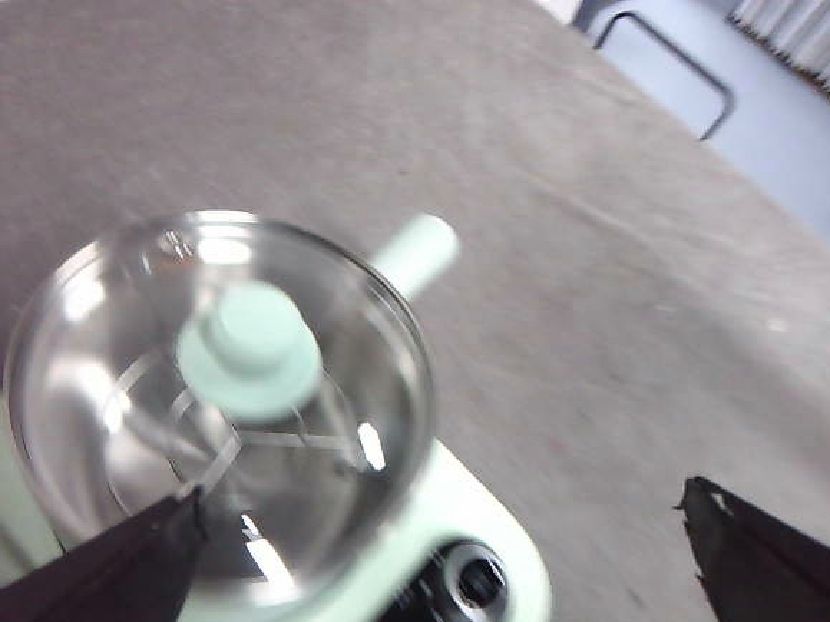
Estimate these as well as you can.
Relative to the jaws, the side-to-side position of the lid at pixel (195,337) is 89 mm to the left.
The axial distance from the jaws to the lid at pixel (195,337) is 111 mm.
